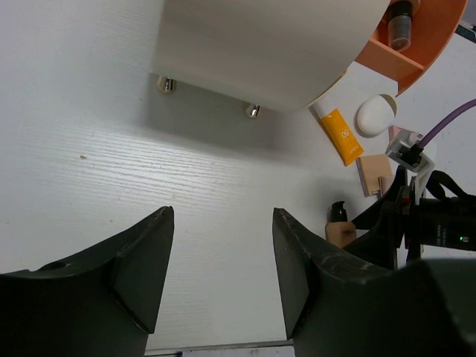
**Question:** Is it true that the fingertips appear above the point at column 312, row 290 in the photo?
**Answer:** Yes.

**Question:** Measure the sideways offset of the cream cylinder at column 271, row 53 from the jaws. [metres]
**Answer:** 0.038 m to the right.

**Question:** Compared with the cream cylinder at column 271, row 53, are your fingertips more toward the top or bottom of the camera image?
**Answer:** Bottom.

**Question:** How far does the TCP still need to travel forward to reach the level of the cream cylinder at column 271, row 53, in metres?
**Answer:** 0.164 m.

